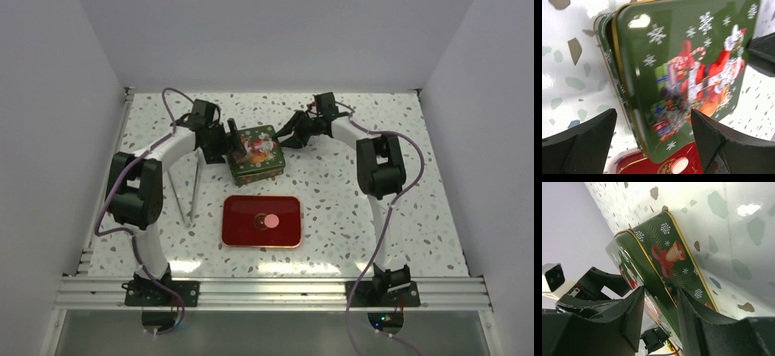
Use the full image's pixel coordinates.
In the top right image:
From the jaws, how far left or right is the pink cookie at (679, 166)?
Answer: Right by 0.051 m
